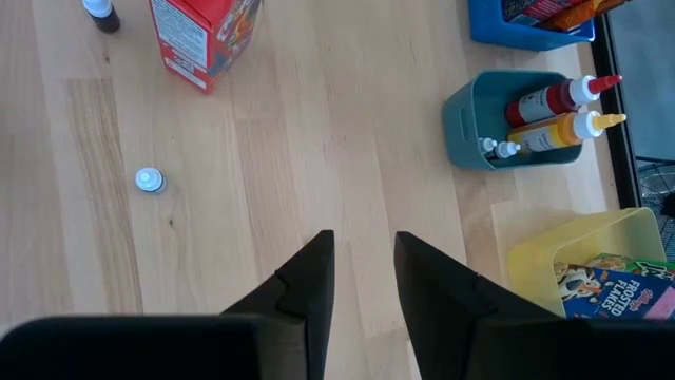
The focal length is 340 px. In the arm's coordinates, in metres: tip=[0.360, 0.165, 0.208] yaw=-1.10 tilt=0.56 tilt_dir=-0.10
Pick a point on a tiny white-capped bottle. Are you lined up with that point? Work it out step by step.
Tiny white-capped bottle: pixel (151, 183)
Where the gripper would land: (271, 232)
Error right in the image: about -0.097 m
Error up in the image: about 0.037 m
Image right, in the arm's axes = (cos(yaw), sin(yaw)) = (cos(-1.10), sin(-1.10)) = (0.454, -0.891)
Image up, in the arm's axes = (-sin(yaw), cos(yaw)) = (0.891, 0.454)
Move = error right * image right + error up * image up = -0.097 * (0.454, -0.891) + 0.037 * (0.891, 0.454) = (-0.011, 0.103) m
Target = tip + move = (0.360, 0.165) + (-0.011, 0.103) = (0.349, 0.268) m
Length of the move = sqrt((-0.011)^2 + 0.103^2) = 0.104 m
Lined up (within 0.02 m)? 0.104 >= 0.02, so no
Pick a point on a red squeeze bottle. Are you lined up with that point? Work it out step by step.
Red squeeze bottle: pixel (561, 98)
Where the gripper would land: (271, 232)
Error right in the image: about 0.294 m
Error up in the image: about 0.141 m
Image right, in the arm's axes = (cos(yaw), sin(yaw)) = (cos(-1.10), sin(-1.10)) = (0.454, -0.891)
Image up, in the arm's axes = (-sin(yaw), cos(yaw)) = (0.891, 0.454)
Move = error right * image right + error up * image up = 0.294 * (0.454, -0.891) + 0.141 * (0.891, 0.454) = (0.259, -0.198) m
Target = tip + move = (0.360, 0.165) + (0.259, -0.198) = (0.619, -0.033) m
Length of the move = sqrt(0.259^2 + (-0.198)^2) = 0.326 m
Lined up (within 0.02 m)? 0.326 >= 0.02, so no
